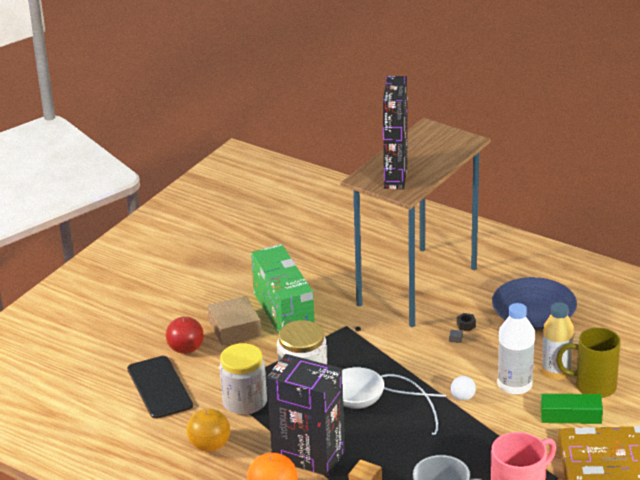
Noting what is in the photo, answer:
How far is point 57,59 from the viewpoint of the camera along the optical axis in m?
5.471

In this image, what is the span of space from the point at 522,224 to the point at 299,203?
1.217 meters

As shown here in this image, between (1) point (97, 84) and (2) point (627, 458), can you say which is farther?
(1) point (97, 84)

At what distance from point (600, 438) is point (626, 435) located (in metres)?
0.045

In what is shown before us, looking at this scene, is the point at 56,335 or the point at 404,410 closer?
the point at 404,410

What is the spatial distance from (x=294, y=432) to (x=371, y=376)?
0.825ft

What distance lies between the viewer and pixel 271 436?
2.831m

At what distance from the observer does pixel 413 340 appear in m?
3.125

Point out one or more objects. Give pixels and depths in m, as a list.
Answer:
- nut (466, 322): 3.137 m
- box (234, 320): 3.131 m

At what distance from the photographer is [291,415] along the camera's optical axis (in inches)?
109.59

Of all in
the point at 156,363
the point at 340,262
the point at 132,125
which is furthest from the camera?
the point at 132,125

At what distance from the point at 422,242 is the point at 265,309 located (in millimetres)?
360

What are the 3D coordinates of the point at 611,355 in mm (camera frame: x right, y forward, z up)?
(500, 2923, -198)

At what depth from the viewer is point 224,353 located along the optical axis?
2939mm

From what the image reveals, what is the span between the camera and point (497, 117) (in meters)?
5.069

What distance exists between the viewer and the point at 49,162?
4048 millimetres

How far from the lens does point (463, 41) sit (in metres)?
5.480

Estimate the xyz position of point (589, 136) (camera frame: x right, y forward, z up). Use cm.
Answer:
(78.4, 496.0, 30.1)
